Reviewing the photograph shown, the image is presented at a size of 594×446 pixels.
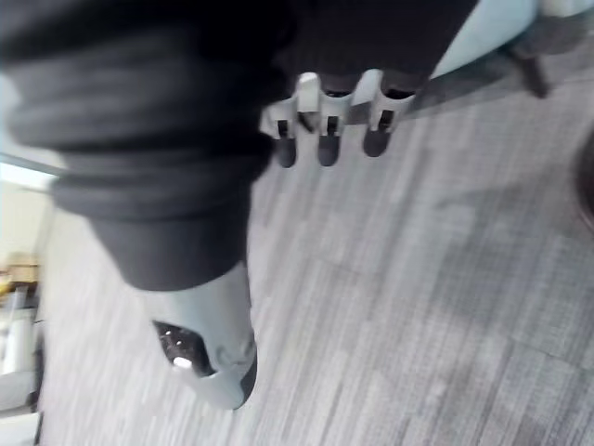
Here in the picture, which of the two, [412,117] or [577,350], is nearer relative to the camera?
[577,350]

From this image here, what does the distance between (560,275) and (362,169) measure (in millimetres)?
479

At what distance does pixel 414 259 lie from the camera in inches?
25.25

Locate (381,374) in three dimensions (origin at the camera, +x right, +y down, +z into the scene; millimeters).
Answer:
(212, 326, 640)

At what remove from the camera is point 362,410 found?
0.65 meters

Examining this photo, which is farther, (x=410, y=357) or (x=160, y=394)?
(x=160, y=394)

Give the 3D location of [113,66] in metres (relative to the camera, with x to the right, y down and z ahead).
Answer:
(-0.022, -0.021, 0.035)

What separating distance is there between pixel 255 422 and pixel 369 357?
47.4 cm

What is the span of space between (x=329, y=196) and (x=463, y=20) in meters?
0.81

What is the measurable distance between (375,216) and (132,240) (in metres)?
0.73

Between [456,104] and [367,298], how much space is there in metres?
0.50

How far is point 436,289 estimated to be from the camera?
595 millimetres

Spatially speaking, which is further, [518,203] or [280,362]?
[280,362]

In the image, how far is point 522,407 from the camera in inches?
18.21

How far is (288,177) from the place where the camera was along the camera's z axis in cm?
101.7

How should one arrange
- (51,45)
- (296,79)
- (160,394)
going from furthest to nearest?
(160,394) → (296,79) → (51,45)

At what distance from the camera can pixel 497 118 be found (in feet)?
1.89

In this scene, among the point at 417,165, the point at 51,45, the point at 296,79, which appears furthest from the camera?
the point at 417,165

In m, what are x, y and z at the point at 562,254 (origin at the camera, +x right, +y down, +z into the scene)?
(0.461, 0.038, 0.467)

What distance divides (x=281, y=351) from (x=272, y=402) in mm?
151

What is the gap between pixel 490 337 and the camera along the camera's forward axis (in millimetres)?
514

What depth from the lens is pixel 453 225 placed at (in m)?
0.60

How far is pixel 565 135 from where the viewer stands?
492 mm
